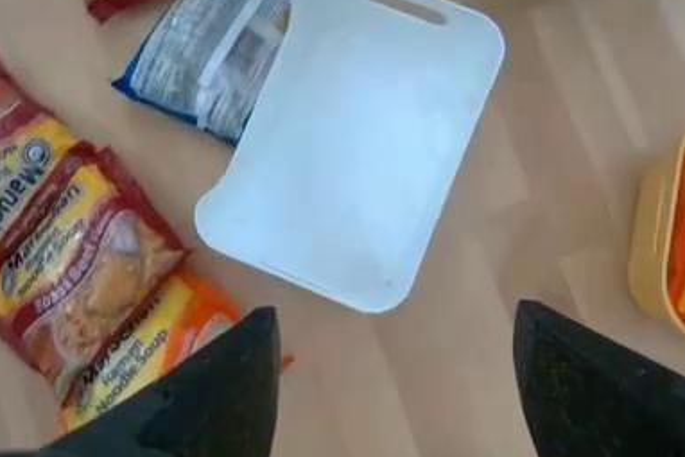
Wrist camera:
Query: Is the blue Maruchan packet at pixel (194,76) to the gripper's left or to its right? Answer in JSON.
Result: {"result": "left"}
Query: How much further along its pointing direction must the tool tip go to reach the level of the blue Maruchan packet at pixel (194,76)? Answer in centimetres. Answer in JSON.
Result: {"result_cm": 32}
